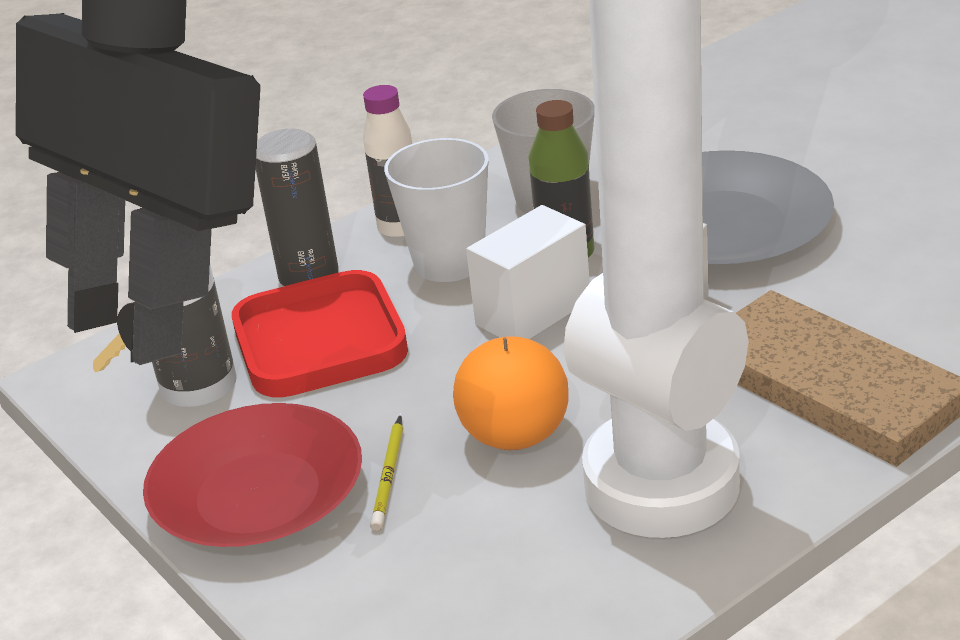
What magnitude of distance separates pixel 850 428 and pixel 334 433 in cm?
37.0

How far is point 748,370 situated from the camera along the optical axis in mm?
1159

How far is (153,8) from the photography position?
2.073 ft

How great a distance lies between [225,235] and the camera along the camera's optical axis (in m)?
3.19

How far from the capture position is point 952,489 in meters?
2.36

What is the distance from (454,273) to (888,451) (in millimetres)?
413

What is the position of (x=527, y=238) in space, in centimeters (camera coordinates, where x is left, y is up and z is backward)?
(-3.8, 6.4, -123.7)

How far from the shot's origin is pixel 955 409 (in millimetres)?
1111

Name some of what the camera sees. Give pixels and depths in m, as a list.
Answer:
- box [845, 379]: 1.132 m

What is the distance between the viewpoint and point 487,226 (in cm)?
140.3

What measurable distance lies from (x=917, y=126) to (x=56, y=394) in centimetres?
81.9

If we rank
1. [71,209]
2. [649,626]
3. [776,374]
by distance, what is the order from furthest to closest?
[776,374] > [649,626] > [71,209]

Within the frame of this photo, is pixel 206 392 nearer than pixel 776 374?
No

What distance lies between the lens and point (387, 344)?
126.2 cm

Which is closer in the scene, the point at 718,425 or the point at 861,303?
the point at 718,425

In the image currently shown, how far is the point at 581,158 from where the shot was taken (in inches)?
50.80

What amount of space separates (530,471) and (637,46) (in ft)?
1.20

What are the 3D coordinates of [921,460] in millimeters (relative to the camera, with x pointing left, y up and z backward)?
(-306, -98, -1087)
